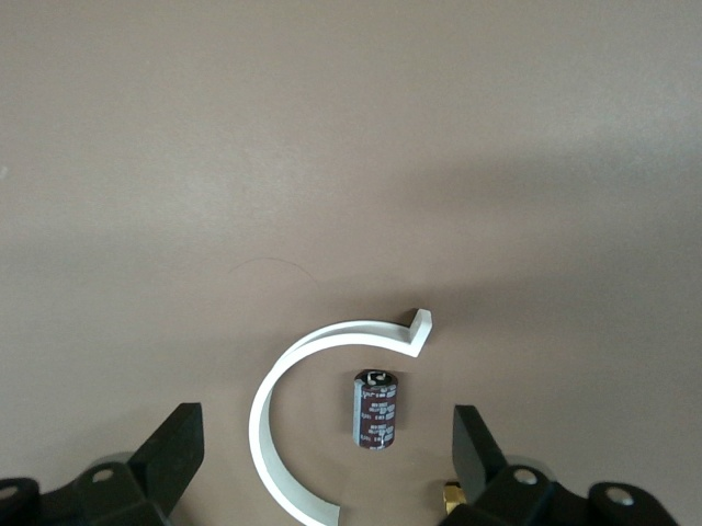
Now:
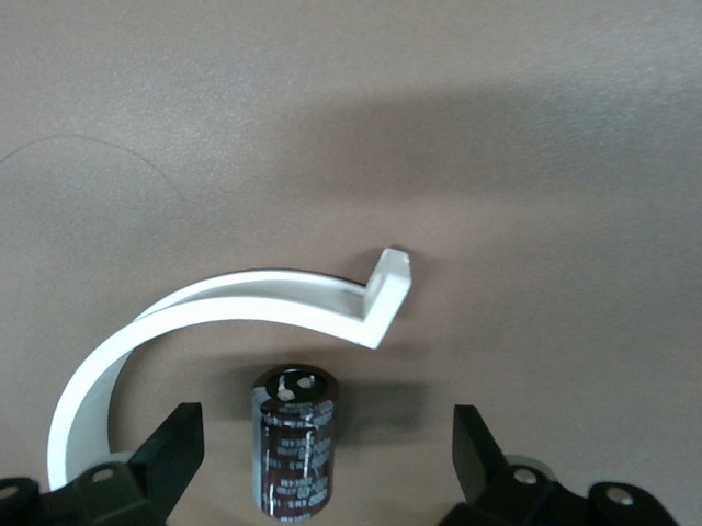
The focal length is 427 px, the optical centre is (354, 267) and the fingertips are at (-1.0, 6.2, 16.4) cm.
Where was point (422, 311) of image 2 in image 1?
[441, 339]
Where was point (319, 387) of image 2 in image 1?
[388, 379]
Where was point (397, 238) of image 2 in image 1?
[425, 303]
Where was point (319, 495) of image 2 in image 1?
[389, 436]
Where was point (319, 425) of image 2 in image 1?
[390, 396]
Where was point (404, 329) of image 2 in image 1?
[430, 349]
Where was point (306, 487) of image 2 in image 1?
[383, 429]
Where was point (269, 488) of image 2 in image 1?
[364, 430]
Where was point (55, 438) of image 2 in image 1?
[252, 421]
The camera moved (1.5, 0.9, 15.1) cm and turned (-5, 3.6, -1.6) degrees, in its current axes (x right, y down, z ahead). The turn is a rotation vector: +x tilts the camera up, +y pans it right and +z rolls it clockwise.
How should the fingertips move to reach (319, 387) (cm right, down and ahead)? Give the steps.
In image 1: (388, 379)
Lens distortion: small
Without the rotation = (388, 379) rotated by (5, -3.6, 1.6) degrees = (358, 340)
Disparity in y = 340 - 387 = -47 px
Pixels from centre = 340 - 267 = 73 px
Depth = (focal length * move down - pixels from centre * move ahead) / disparity = (427 * 0.9 - 73 * 15.1) / (-47) = (384.3 - 1102.3) / (-47) = -718 / (-47) = 15.3 cm
Right of the camera = (x - centre x) * depth / focal length = (319 - 354) * 15.3 / 427 = -1.3 cm
Down from the camera = (y - centre y) * depth / focal length = (387 - 267) * 15.3 / 427 = 4.3 cm
From the fingertips = (right, down, depth) - fingertips = (-1.3, 4.3, 15.3) - (-1.0, 6.2, 16.4) = (-0.3, -1.9, -1.1) cm
Between the fingers? no
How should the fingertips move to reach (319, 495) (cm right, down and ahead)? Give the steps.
In image 1: (389, 436)
Lens distortion: small
Without the rotation = (389, 436) rotated by (5, -3.6, 1.6) degrees = (357, 394)
Disparity in y = 394 - 495 = -101 px
Pixels from centre = 394 - 267 = 127 px
Depth = (focal length * move down - pixels from centre * move ahead) / disparity = (427 * 0.9 - 127 * 15.1) / (-101) = (384.3 - 1917.7) / (-101) = -1533.4 / (-101) = 15.2 cm
Right of the camera = (x - centre x) * depth / focal length = (319 - 354) * 15.2 / 427 = -1.2 cm
Down from the camera = (y - centre y) * depth / focal length = (495 - 267) * 15.2 / 427 = 8.1 cm
From the fingertips = (right, down, depth) - fingertips = (-1.2, 8.1, 15.2) - (-1.0, 6.2, 16.4) = (-0.2, 1.9, -1.2) cm
Between the fingers? no
